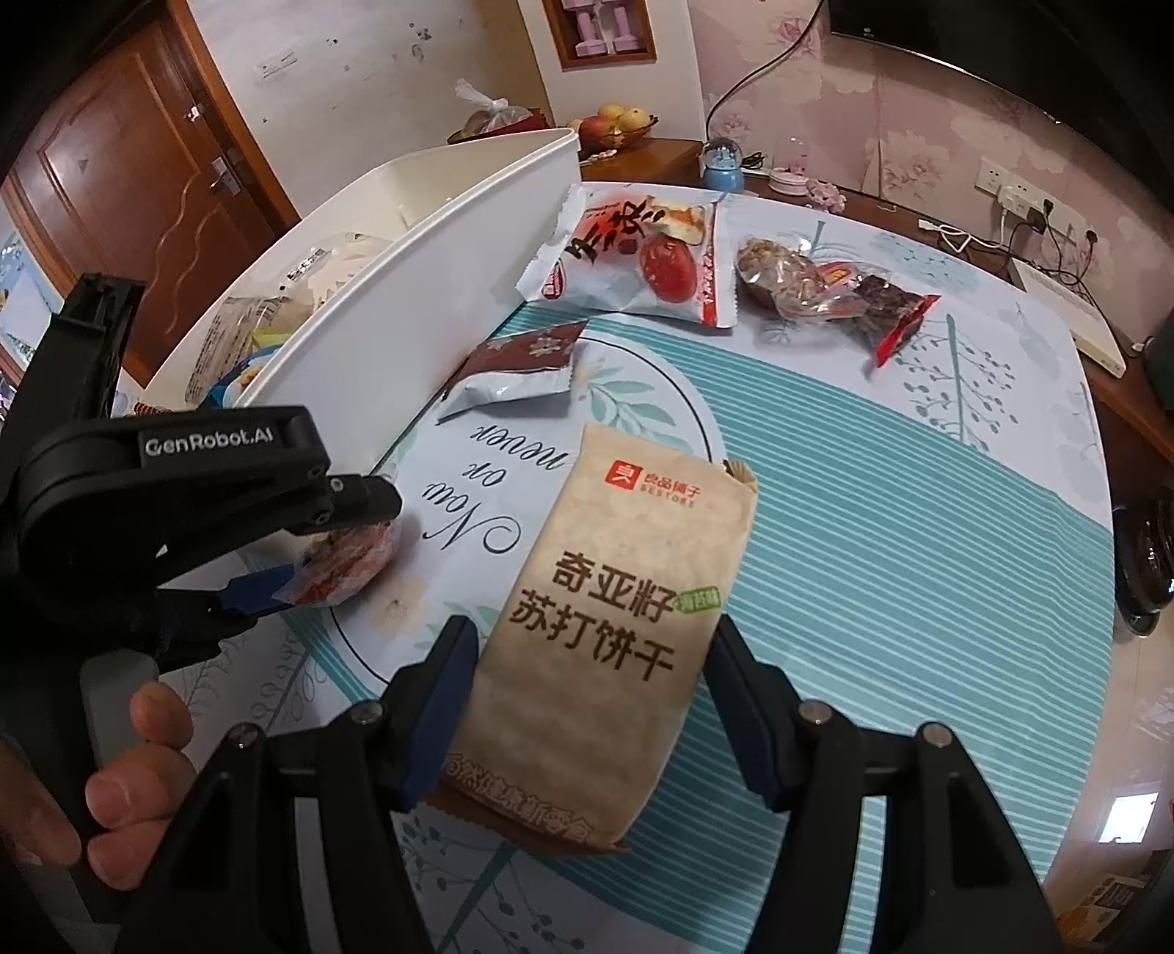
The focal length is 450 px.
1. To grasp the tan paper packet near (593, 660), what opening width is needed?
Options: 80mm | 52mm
52mm
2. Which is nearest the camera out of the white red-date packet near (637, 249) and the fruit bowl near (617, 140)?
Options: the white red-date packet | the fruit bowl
the white red-date packet
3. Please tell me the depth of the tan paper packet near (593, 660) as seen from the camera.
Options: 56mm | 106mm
106mm
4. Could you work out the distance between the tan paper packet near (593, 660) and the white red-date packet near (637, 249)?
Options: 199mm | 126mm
199mm
